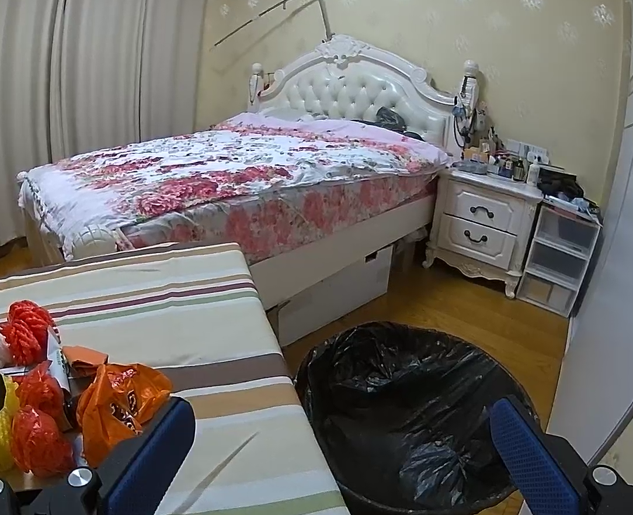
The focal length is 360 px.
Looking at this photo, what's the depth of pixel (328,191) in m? approx. 1.14 m
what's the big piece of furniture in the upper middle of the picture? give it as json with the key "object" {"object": "bed"}
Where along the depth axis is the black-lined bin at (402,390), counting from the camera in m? approx. 0.42 m
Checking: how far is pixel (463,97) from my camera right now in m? approx. 1.85 m
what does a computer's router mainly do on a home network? directs traffic between devices and the internet
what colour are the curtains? the curtains are a light grey.
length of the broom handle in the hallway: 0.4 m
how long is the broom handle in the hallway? the broom handle in the hallway is 0.4 m long.
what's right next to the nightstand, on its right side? a small set of clear-fronted plastic drawers is next to the nightstand.
